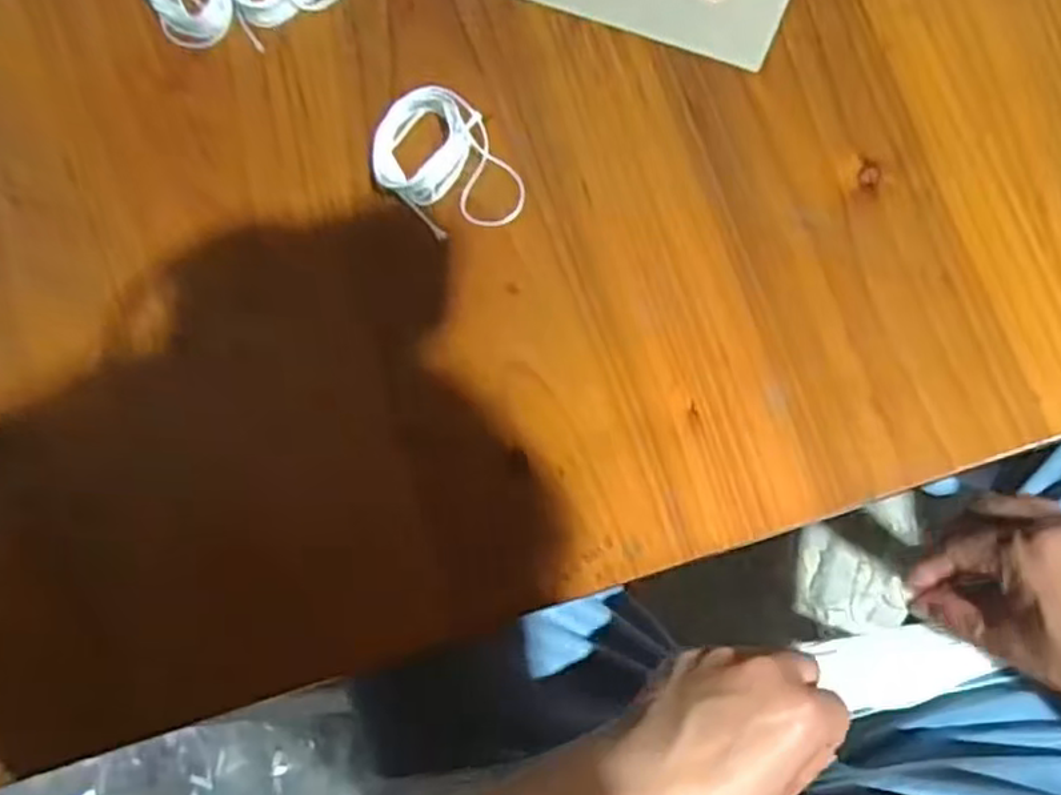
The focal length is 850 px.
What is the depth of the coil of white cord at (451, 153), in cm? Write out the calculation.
Opposite edges: (385, 112), (513, 223)
Real size ≈ 6.4 cm
Size in pixels = sqrt((513 - 385)^2 + (223 - 112)^2) = 169 px
Distance = focal length * real size / size in pixels = 850 * 6.4 / 169 = 32.2 cm
